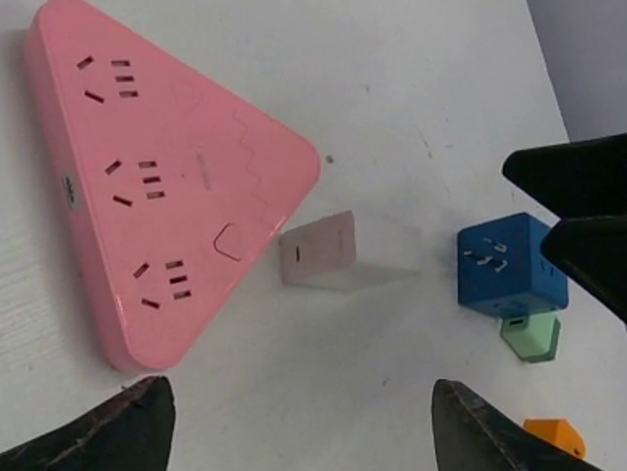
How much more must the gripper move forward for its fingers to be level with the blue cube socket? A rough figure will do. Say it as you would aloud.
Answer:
Twenty-two centimetres.
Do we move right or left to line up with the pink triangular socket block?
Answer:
Left.
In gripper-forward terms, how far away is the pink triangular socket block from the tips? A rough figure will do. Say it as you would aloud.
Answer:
Thirteen centimetres.
